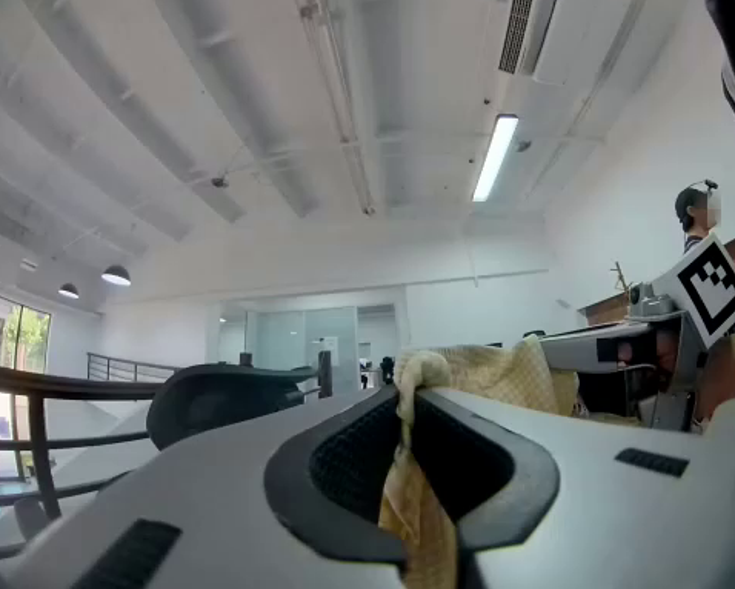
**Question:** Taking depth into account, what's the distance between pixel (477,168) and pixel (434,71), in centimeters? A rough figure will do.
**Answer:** 153 cm.

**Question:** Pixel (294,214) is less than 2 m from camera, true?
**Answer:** No.

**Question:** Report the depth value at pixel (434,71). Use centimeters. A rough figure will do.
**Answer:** 160 cm.

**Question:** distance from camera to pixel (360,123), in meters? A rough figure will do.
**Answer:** 2.09 m.

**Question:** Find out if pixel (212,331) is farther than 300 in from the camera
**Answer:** No.

